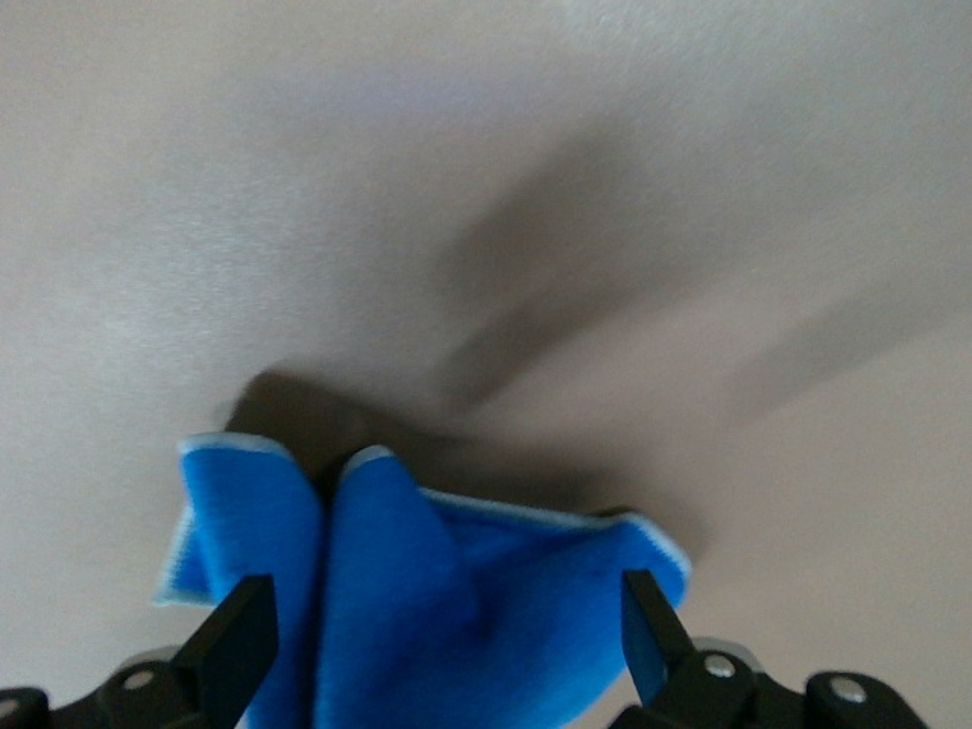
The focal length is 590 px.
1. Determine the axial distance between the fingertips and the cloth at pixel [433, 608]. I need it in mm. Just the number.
16
